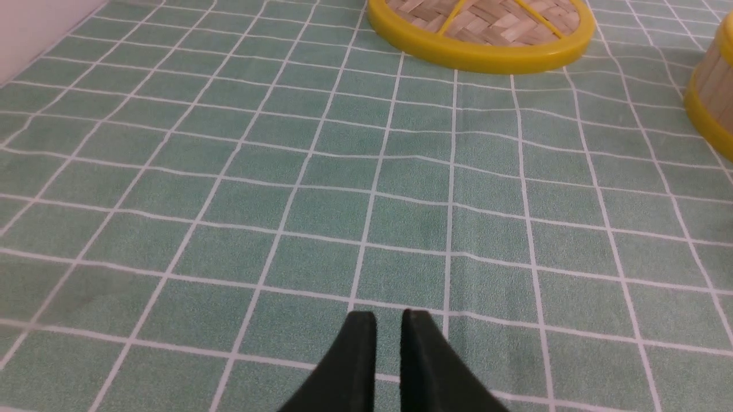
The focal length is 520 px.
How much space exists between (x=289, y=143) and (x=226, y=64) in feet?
0.406

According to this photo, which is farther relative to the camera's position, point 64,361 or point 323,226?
point 323,226

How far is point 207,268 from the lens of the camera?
0.907 feet

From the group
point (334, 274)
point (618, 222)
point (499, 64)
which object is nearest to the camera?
point (334, 274)

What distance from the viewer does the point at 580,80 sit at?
17.59 inches

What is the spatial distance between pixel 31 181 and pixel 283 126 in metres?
0.161

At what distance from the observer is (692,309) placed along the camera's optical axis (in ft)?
0.906

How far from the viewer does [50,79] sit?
1.314 ft

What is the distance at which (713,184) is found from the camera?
356 mm

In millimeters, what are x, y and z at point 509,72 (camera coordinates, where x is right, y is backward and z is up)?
(122, -451, 122)

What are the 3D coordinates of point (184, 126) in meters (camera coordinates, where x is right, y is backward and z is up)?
(-0.131, -0.368, 0.061)

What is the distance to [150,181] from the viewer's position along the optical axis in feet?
1.061

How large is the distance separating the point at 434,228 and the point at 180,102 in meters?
0.219

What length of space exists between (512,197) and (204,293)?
7.73 inches

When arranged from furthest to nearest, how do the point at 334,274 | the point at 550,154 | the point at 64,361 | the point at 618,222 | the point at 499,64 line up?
the point at 499,64 > the point at 550,154 > the point at 618,222 > the point at 334,274 > the point at 64,361

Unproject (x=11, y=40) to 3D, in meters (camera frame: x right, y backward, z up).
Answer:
(-0.285, -0.411, 0.137)

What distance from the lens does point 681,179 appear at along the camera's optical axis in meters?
0.359

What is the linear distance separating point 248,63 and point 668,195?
33.5 cm

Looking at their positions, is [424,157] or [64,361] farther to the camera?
[424,157]

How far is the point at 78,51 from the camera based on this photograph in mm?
436

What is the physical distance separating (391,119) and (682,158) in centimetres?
21.3

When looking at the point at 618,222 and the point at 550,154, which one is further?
the point at 550,154

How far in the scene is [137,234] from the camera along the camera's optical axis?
291mm
